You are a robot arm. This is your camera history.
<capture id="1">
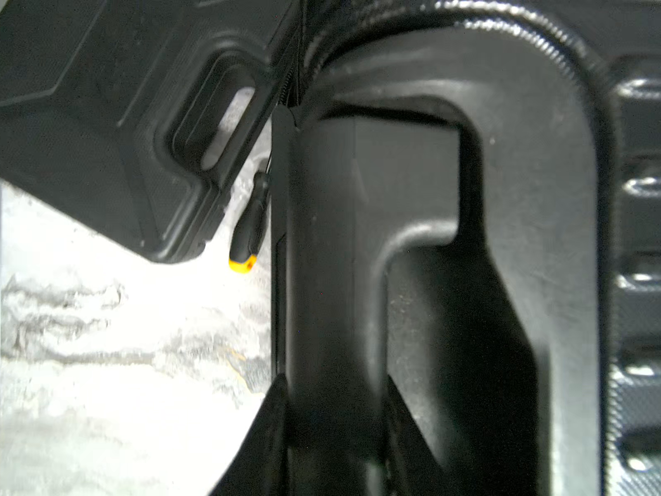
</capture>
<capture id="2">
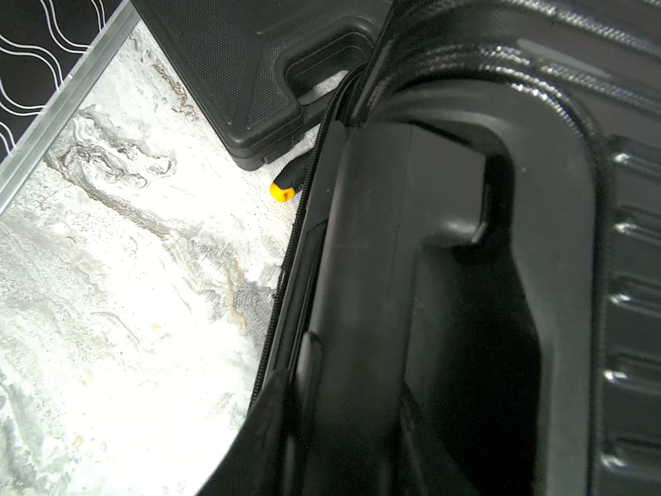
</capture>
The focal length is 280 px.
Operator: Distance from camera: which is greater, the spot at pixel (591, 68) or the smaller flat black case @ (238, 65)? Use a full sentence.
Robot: Of the two, the spot at pixel (591, 68) and the smaller flat black case @ (238, 65), the farther is the smaller flat black case @ (238, 65).
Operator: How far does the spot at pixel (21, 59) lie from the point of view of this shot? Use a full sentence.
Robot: From the viewpoint of this photo, the spot at pixel (21, 59) is 27.5 centimeters away.
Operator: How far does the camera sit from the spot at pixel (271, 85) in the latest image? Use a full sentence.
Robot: The camera sees the spot at pixel (271, 85) in the latest image at a depth of 23.0 centimeters.
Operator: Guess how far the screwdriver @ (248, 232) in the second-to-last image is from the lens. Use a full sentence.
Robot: The range from the camera to the screwdriver @ (248, 232) in the second-to-last image is 24.6 centimeters.
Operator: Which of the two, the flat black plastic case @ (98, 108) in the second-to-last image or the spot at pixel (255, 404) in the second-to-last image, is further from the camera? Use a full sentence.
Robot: Out of the flat black plastic case @ (98, 108) in the second-to-last image and the spot at pixel (255, 404) in the second-to-last image, the one further from the camera is the spot at pixel (255, 404) in the second-to-last image.
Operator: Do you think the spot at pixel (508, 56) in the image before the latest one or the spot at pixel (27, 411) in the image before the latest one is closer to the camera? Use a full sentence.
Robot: Checking the spot at pixel (508, 56) in the image before the latest one against the spot at pixel (27, 411) in the image before the latest one, the one with less depth is the spot at pixel (508, 56) in the image before the latest one.
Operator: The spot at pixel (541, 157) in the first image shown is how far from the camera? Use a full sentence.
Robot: Along the camera's viewing axis, the spot at pixel (541, 157) in the first image shown is 6.5 centimeters out.
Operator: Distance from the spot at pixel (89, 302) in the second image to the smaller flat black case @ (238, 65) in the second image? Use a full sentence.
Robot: The vector from the smaller flat black case @ (238, 65) in the second image to the spot at pixel (89, 302) in the second image has a length of 23.8 centimeters.
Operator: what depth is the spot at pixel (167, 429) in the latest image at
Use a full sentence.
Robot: Looking through the camera, the spot at pixel (167, 429) in the latest image is about 25.6 centimeters away.
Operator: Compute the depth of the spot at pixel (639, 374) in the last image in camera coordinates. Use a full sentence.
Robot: The spot at pixel (639, 374) in the last image lies at roughly 8.7 centimeters from the camera.
